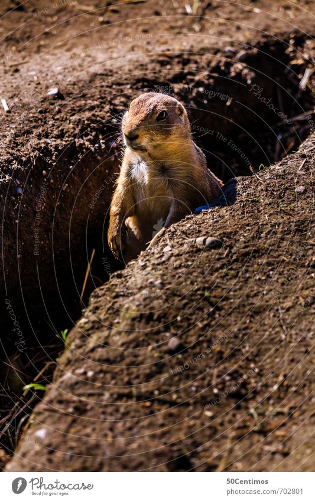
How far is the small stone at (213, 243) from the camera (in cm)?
383.8
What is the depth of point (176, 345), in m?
3.15
